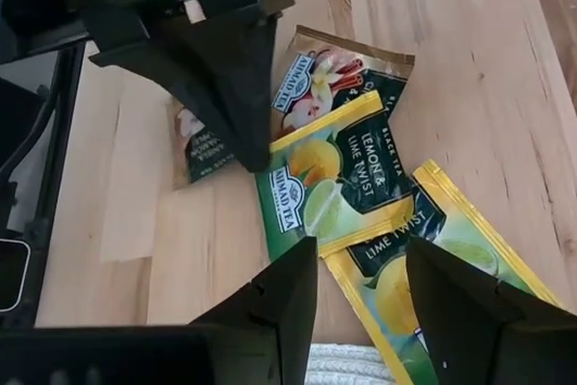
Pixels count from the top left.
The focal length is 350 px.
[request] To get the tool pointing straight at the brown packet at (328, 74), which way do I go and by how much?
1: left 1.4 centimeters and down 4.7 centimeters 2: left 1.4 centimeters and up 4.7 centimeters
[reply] 2: left 1.4 centimeters and up 4.7 centimeters
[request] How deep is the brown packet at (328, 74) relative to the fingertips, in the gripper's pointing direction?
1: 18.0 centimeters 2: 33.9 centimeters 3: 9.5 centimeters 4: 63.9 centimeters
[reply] 3: 9.5 centimeters
